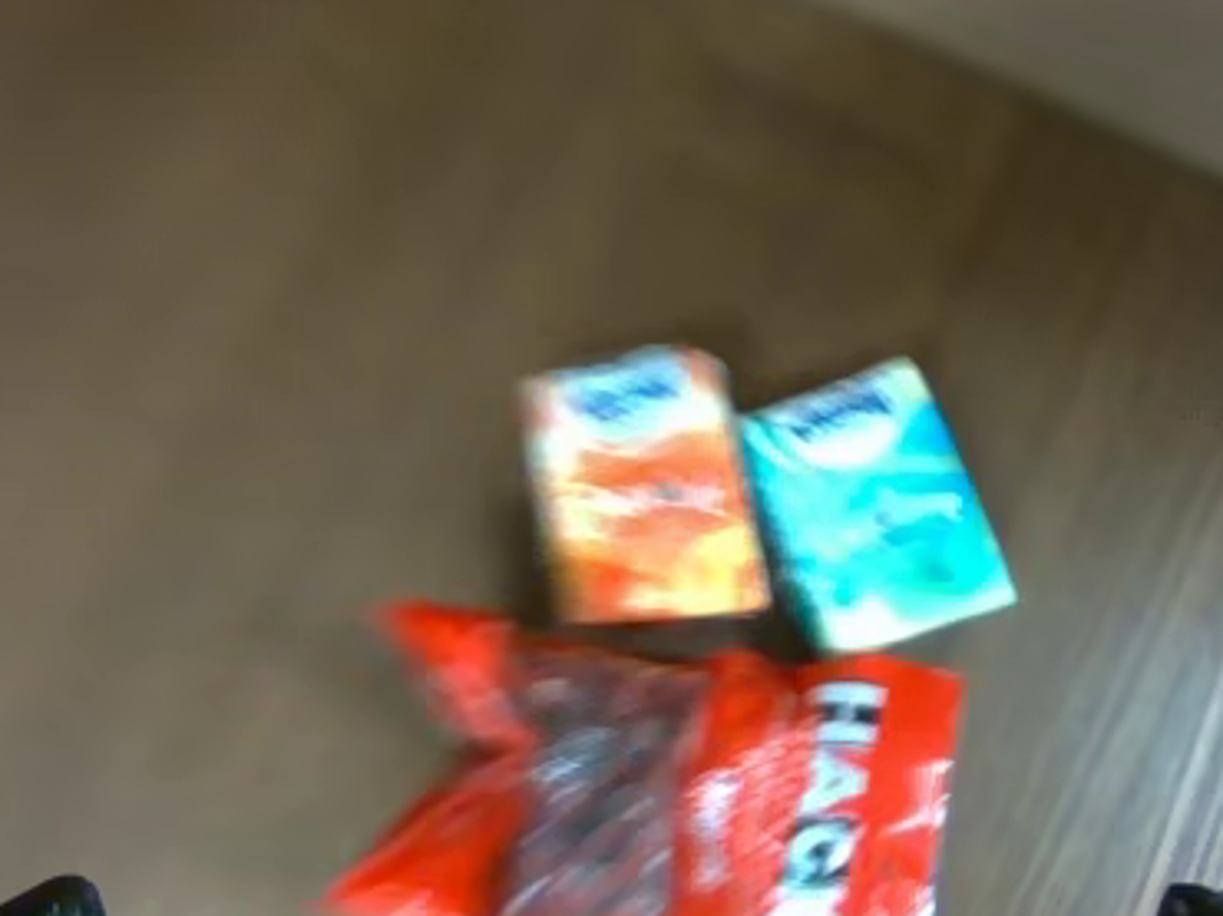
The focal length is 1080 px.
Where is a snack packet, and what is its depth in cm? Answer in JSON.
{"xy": [685, 821], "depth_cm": 25.6}
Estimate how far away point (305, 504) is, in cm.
30.6
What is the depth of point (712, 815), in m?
0.26
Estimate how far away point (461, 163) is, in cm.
32.5
